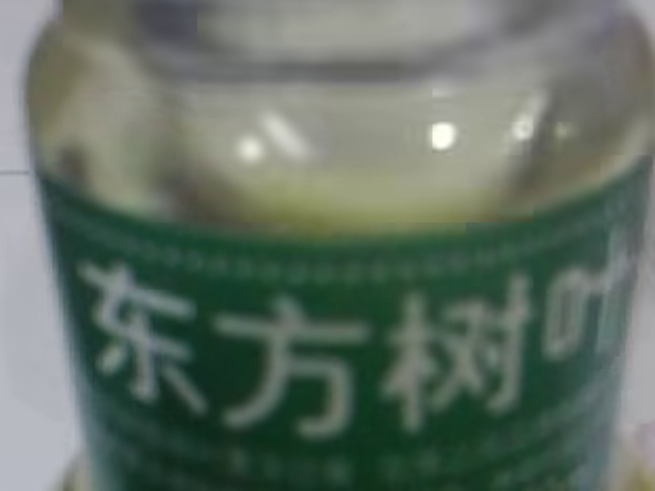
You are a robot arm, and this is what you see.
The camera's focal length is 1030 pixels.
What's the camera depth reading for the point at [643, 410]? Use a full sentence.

The range from the camera to the point at [643, 410] is 49.8 cm.

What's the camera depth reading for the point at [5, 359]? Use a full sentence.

The range from the camera to the point at [5, 359] is 50.2 cm.

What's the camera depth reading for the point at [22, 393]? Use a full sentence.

The range from the camera to the point at [22, 393] is 48.9 cm.

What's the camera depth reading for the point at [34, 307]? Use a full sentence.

The range from the camera to the point at [34, 307] is 52.6 cm.

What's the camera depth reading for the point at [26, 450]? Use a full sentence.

The range from the camera to the point at [26, 450] is 46.7 cm.

